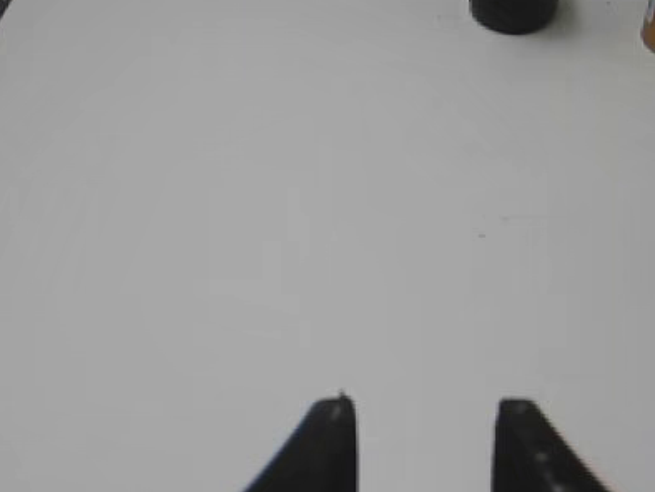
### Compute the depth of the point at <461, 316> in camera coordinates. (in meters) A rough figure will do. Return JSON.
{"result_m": 0.40}

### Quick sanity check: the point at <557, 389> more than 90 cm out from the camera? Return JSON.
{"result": false}

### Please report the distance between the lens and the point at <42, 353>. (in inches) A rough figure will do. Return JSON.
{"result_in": 16}

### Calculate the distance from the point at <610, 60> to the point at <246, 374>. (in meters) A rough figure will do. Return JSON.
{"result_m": 0.31}

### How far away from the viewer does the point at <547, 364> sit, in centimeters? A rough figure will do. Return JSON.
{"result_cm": 38}

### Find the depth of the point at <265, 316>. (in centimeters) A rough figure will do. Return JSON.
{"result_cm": 41}

